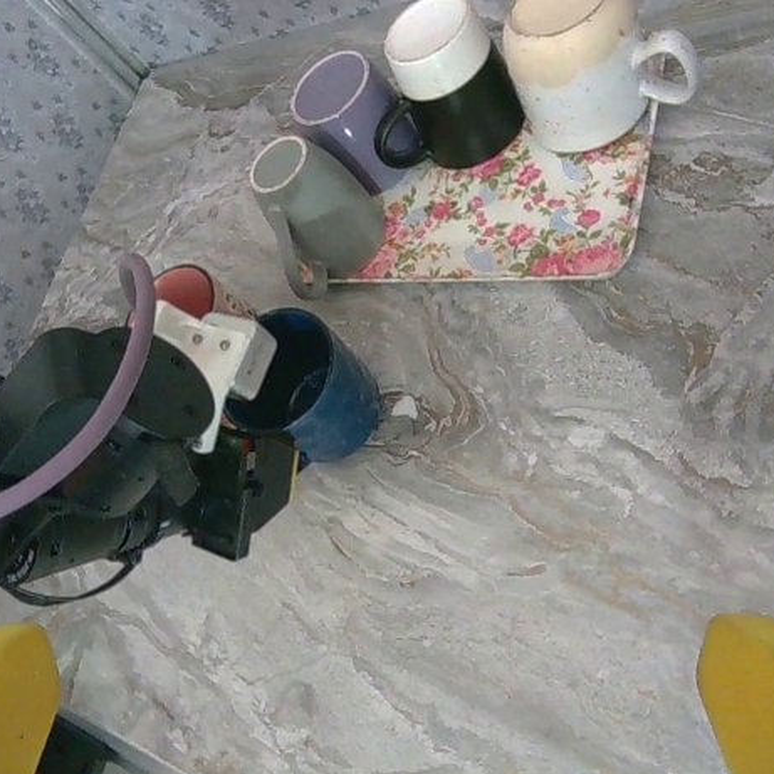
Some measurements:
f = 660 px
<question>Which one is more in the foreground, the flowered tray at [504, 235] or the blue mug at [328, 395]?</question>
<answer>the blue mug</answer>
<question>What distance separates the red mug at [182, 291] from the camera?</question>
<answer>491mm</answer>
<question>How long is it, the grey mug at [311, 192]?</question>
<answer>119mm</answer>
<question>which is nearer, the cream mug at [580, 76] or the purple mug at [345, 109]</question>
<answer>the cream mug</answer>
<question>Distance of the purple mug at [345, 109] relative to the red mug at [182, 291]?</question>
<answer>188mm</answer>
